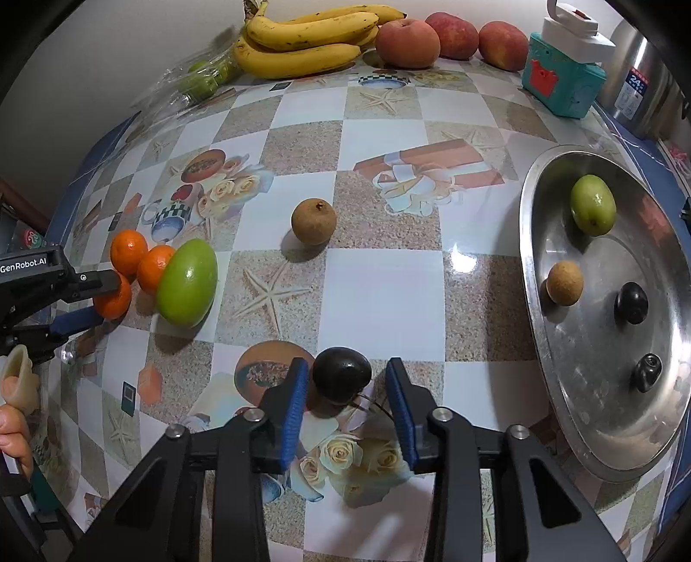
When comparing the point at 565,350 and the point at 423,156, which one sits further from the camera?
the point at 423,156

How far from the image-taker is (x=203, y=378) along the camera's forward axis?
140mm

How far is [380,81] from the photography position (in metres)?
0.197

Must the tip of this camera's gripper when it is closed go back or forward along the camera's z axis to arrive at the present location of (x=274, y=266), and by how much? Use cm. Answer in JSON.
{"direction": "forward", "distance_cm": 2.5}

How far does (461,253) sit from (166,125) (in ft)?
1.321

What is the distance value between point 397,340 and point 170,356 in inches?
5.77

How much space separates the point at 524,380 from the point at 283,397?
12.1 cm

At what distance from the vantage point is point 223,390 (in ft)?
0.447

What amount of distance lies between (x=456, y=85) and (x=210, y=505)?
1.328 feet

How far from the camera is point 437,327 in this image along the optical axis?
130 millimetres

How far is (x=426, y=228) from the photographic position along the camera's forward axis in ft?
0.479

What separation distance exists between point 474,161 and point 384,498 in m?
0.218

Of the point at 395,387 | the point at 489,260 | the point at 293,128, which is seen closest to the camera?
the point at 395,387

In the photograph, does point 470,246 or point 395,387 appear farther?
point 470,246

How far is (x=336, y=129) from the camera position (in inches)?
7.12

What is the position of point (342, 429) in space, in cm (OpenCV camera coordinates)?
(-0.1, 6.6, 12.2)

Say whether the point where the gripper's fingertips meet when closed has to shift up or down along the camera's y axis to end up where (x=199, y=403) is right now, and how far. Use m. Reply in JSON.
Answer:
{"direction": "down", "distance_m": 0.029}

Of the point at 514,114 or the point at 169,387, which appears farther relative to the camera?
the point at 514,114

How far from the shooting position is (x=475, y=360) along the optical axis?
0.398ft

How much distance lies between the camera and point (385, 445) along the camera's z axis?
116mm

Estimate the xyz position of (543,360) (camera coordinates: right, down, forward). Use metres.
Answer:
(0.084, 0.027, 0.086)

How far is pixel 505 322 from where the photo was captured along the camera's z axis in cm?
12.4

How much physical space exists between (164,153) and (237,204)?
172 millimetres

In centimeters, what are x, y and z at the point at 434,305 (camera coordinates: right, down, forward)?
(4.7, 0.4, 13.3)

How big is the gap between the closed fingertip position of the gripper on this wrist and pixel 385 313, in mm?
35

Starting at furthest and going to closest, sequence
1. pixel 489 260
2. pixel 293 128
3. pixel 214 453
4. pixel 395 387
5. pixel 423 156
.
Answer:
pixel 293 128
pixel 423 156
pixel 489 260
pixel 395 387
pixel 214 453

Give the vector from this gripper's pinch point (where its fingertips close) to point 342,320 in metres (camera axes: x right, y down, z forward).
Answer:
(-0.002, -0.024, 0.009)
